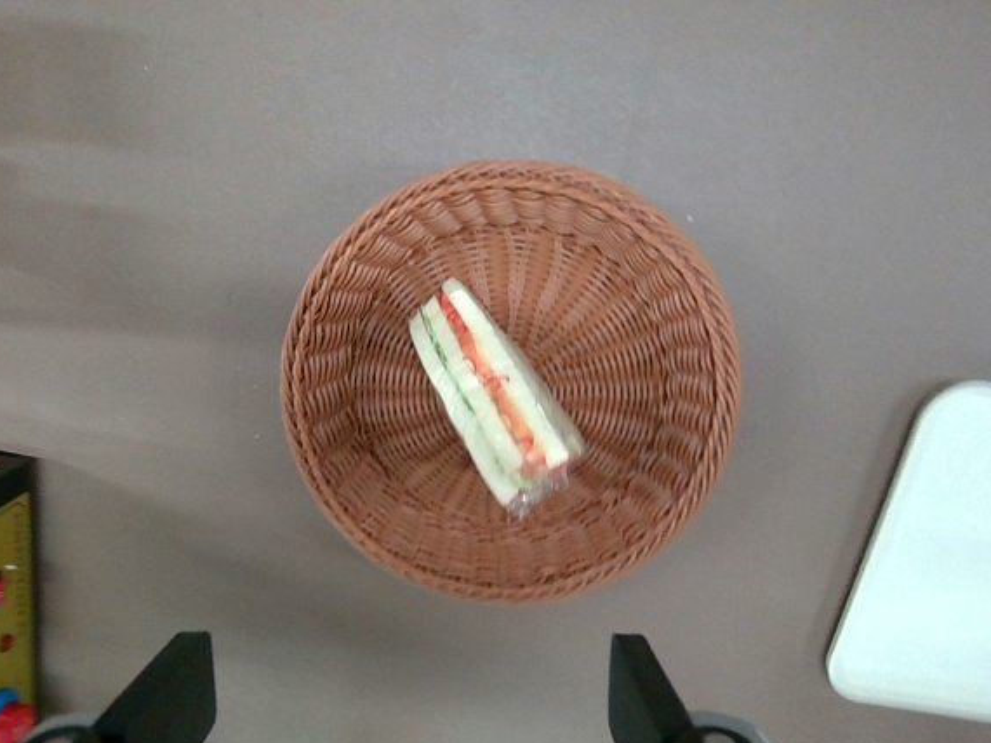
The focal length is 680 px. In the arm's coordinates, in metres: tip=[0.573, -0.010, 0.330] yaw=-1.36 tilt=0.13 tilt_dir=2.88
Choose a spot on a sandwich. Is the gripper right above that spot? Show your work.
Sandwich: pixel (494, 394)
Spot straight below the gripper: (467, 402)
Offset right in the picture ≈ 0.016 m
Offset up in the picture ≈ 0.007 m
Picture right, in the arm's axes = (cos(yaw), sin(yaw)) = (cos(-1.36), sin(-1.36)) = (0.209, -0.978)
Picture up, in the arm's axes = (-sin(yaw), cos(yaw)) = (0.978, 0.209)
Move = offset right * picture right + offset up * picture up = 0.016 * (0.209, -0.978) + 0.007 * (0.978, 0.209) = (0.010, -0.014) m
Goal = tip + move = (0.573, -0.010) + (0.010, -0.014) = (0.583, -0.024) m
Distance to move = sqrt(0.010^2 + (-0.014)^2) = 0.017 m
Lined up (within 0.02 m)? 0.017 < 0.02, so yes
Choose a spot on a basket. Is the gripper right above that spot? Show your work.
Basket: pixel (671, 366)
Spot straight below the gripper: (467, 402)
Offset right in the picture ≈ 0.135 m
Offset up in the picture ≈ 0.007 m
Picture right, in the arm's axes = (cos(yaw), sin(yaw)) = (cos(-1.36), sin(-1.36)) = (0.209, -0.978)
Picture up, in the arm's axes = (-sin(yaw), cos(yaw)) = (0.978, 0.209)
Move = offset right * picture right + offset up * picture up = 0.135 * (0.209, -0.978) + 0.007 * (0.978, 0.209) = (0.035, -0.131) m
Goal = tip + move = (0.573, -0.010) + (0.035, -0.131) = (0.608, -0.141) m
Distance to move = sqrt(0.035^2 + (-0.131)^2) = 0.136 m
Lined up (within 0.02 m)? 0.136 >= 0.02, so no
